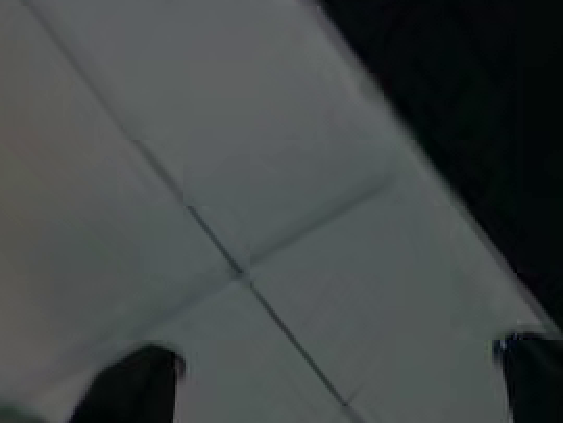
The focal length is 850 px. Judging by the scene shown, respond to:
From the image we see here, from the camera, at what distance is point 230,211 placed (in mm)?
688

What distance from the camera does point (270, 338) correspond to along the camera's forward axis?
0.72 meters

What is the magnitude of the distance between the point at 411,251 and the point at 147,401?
0.59 metres

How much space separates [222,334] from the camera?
728 mm

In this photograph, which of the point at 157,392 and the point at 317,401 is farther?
the point at 317,401

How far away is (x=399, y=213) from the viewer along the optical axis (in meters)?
0.66

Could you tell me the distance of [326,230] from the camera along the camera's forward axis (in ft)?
2.21

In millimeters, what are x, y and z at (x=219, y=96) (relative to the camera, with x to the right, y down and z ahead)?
(-48, -88, 656)

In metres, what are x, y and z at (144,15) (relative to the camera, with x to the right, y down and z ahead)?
(-0.104, -0.148, 0.647)

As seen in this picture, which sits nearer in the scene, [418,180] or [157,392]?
[157,392]

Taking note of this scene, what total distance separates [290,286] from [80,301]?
0.19 metres

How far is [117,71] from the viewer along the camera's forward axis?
668 mm

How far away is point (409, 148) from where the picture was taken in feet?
2.08

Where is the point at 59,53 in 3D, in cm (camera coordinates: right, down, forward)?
(-17.7, -12.6, 67.6)

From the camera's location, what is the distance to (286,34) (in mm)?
625

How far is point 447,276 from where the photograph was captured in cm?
66.5

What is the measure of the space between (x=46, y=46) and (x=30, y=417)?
35.3cm

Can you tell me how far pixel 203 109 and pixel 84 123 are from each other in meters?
0.10

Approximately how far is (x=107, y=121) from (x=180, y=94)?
0.07 m

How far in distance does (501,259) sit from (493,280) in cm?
1.9
